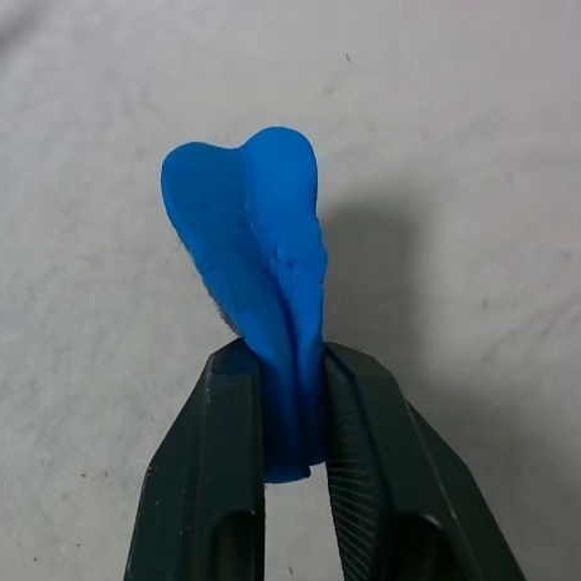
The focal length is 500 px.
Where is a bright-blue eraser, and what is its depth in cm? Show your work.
Location: (256, 271)
Edge pixels: (233, 149), (296, 479)
Span in the image = √((296 - 233)² + (479 - 149)²) = 336 px
True span ≈ 6.4 cm
Distance = focal length × true span / span in the image = 500 × 6.4 / 336 = 9.5 cm
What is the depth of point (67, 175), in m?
0.172
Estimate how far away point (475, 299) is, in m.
0.128
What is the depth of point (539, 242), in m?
0.128
